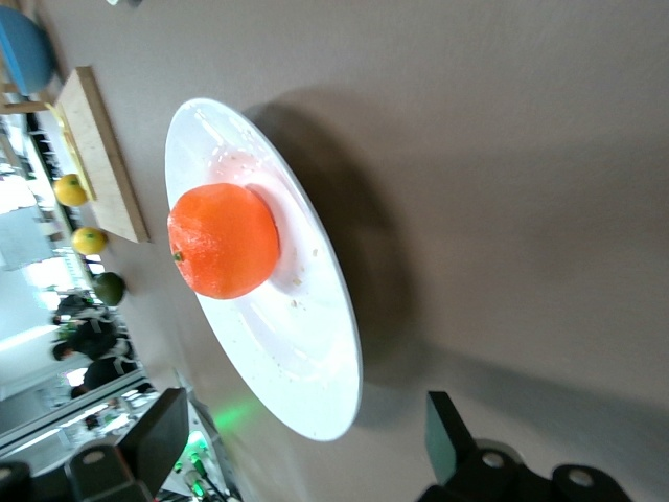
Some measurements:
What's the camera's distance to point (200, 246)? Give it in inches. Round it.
9 in.
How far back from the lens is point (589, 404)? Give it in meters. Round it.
0.14 m.
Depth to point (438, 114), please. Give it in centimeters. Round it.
14 cm.
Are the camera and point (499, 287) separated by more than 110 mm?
Yes.
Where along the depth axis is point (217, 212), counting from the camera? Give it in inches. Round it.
9 in.
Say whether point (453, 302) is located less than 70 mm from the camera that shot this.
No.
